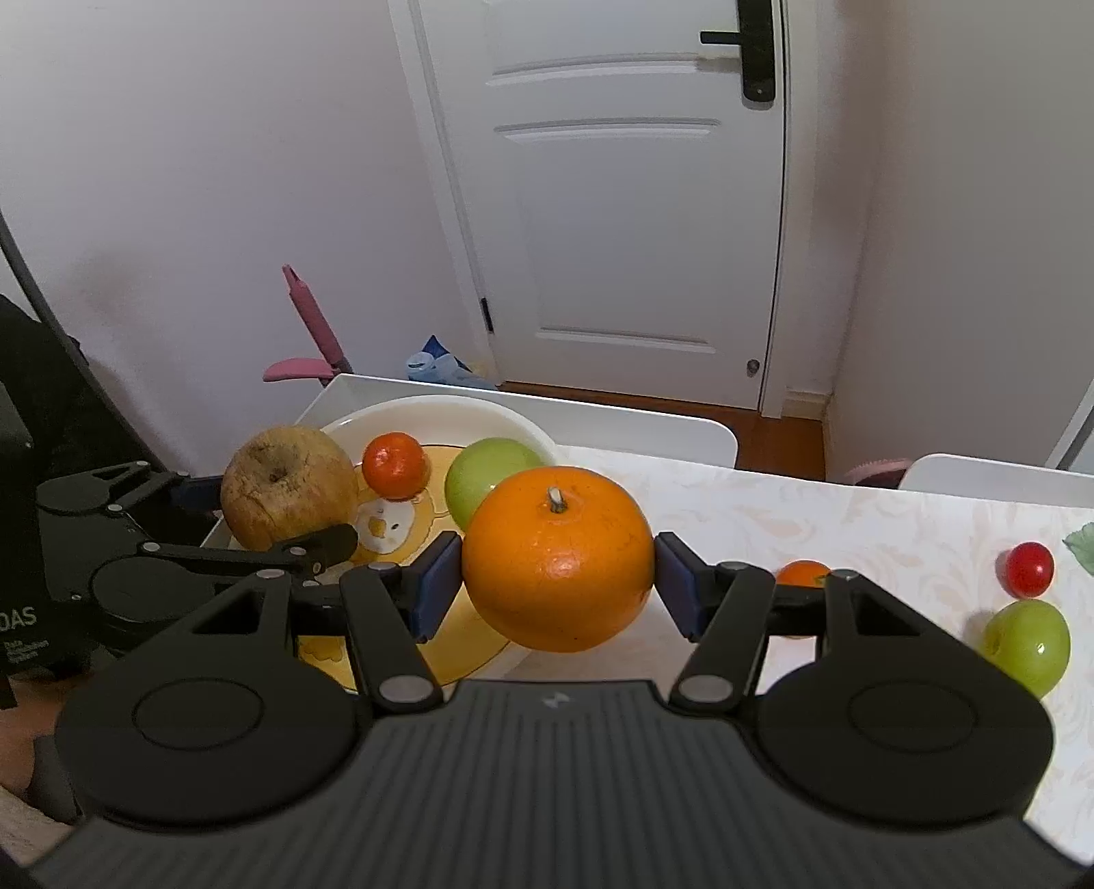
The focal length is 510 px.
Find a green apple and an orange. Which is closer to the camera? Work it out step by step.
Green apple: at (487, 461), depth: about 24.3 cm
Orange: at (556, 544), depth: about 11.8 cm
Depths: 11.8 < 24.3
Answer: orange
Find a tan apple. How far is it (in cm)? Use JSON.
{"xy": [290, 483], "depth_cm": 21.1}
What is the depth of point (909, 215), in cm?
62.4
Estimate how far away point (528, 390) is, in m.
1.53
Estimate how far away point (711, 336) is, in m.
1.23
